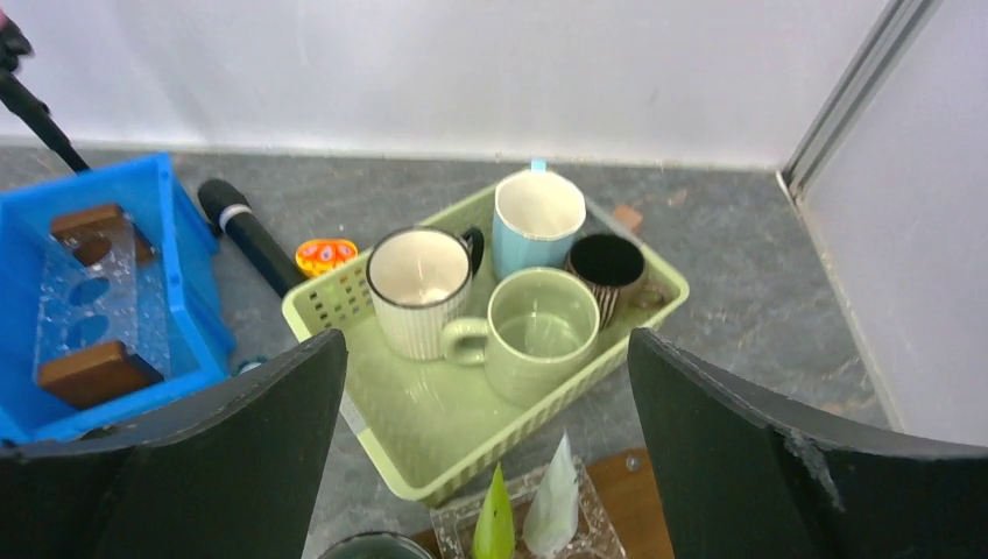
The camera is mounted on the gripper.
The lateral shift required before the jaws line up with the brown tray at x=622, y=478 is 10.5 cm right.
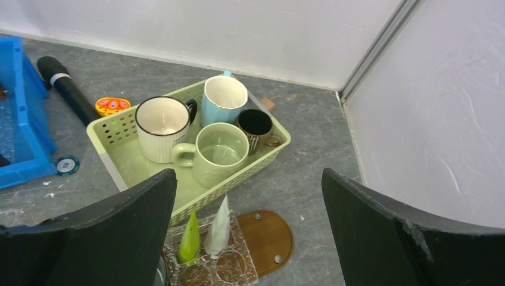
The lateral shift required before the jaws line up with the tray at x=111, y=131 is 24.4 cm left.
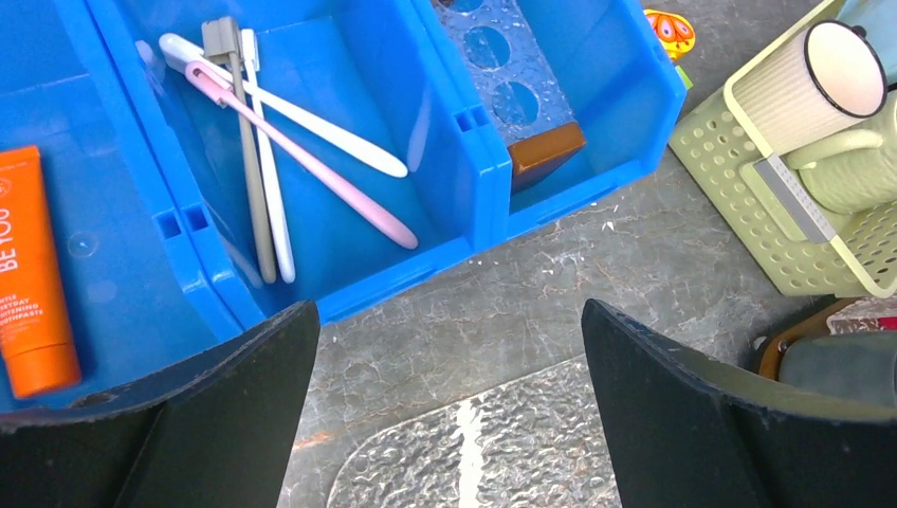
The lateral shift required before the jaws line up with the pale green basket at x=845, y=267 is 30.5 cm right.
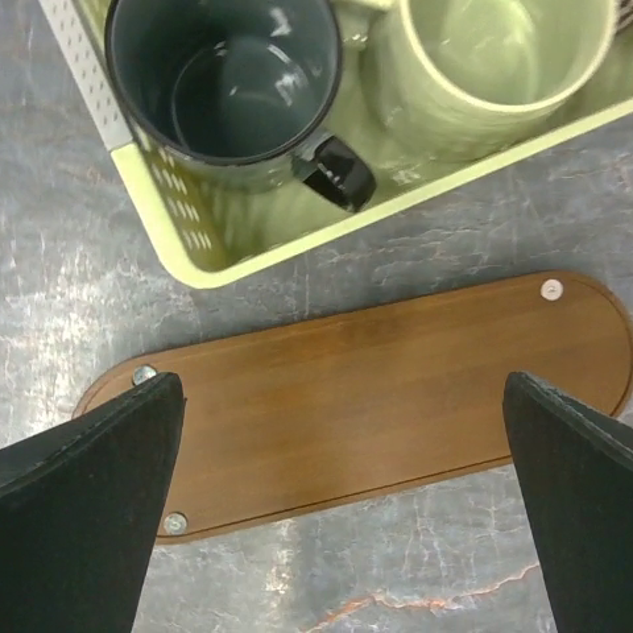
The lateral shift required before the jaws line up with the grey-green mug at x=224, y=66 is 6.2 cm left.
